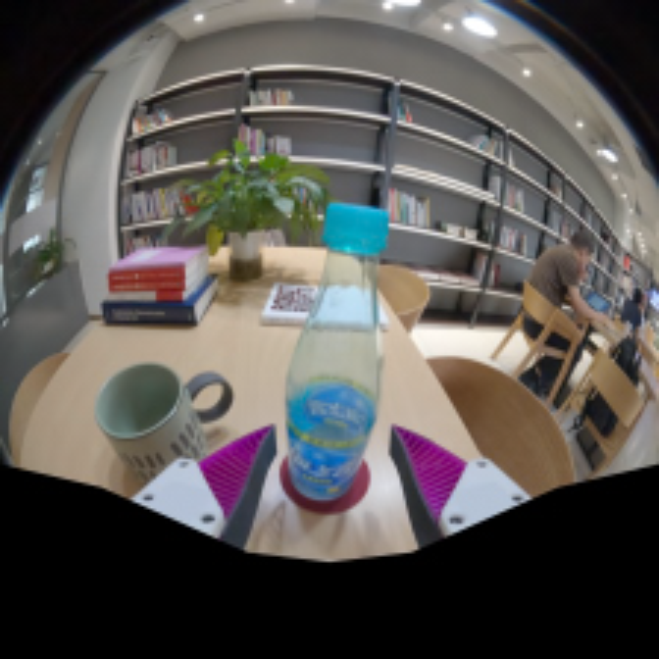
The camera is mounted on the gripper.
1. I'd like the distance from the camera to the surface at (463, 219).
1985 mm
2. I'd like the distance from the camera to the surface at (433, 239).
2109 mm
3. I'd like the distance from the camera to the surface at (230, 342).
403 mm
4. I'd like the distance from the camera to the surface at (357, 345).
128 mm
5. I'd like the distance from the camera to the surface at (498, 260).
2202 mm
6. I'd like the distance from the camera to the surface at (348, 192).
1847 mm
